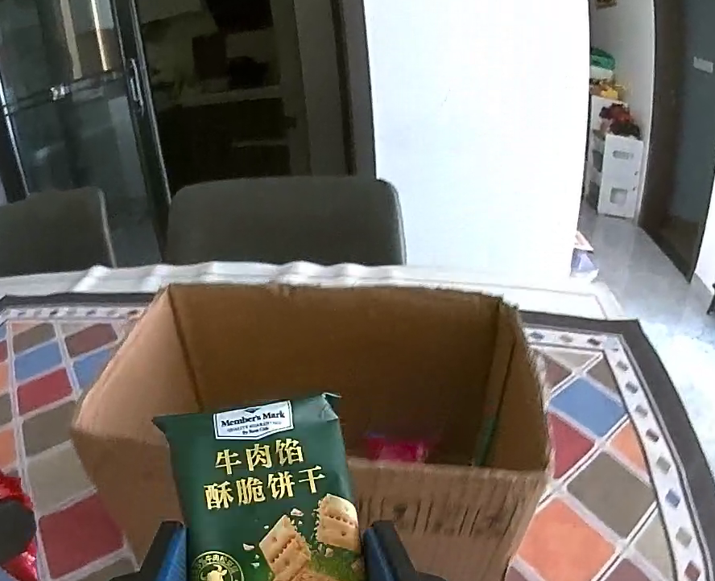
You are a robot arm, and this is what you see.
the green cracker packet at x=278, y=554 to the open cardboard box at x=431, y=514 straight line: 4.6 inches
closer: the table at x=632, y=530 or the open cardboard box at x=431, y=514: the open cardboard box
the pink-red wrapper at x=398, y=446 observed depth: 13.2 inches
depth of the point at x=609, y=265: 98.9 inches
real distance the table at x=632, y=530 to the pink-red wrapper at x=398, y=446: 7.9 inches
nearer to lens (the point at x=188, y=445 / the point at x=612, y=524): the point at x=188, y=445
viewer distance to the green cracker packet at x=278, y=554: 3.9 inches
